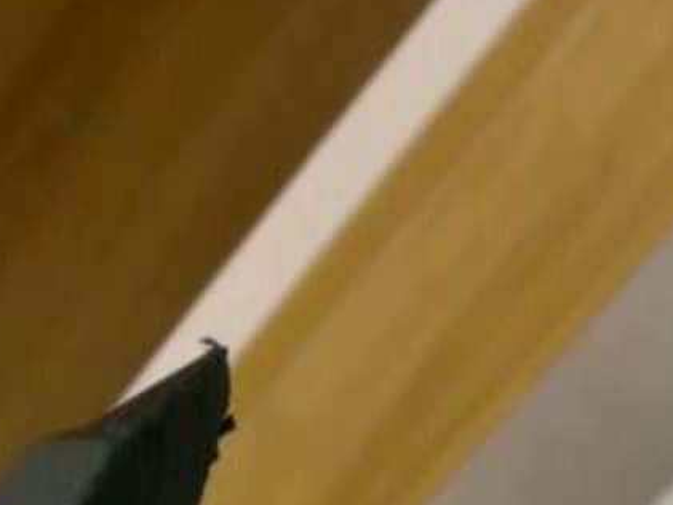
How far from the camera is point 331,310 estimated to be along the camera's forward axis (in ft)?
0.994

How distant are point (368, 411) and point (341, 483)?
0.082ft

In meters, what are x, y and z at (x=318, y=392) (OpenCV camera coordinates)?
(-0.006, 0.041, 0.307)

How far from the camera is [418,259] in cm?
29.3

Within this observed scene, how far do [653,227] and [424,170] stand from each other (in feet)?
0.282

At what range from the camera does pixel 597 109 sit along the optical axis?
27.5cm

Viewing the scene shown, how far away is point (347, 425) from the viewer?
305 mm

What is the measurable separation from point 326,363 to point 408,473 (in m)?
0.045

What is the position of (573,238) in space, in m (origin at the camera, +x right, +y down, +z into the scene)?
(0.087, -0.004, 0.279)

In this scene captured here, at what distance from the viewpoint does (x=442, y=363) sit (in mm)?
293

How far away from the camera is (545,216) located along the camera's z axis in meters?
0.281

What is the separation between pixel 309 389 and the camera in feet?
1.010

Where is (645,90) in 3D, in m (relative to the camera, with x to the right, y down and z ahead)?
(0.111, -0.045, 0.271)

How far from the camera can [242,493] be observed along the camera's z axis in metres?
0.319

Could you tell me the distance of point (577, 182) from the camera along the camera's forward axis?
278 mm
